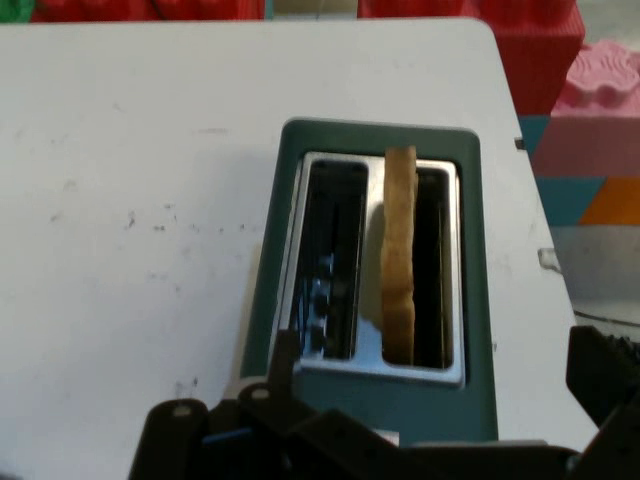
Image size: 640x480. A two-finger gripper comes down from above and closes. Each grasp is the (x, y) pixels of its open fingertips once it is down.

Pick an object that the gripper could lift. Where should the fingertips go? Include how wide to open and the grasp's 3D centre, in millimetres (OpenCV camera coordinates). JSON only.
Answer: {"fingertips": [[356, 235], [428, 237]], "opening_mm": 37, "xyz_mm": [37, -1, 312]}

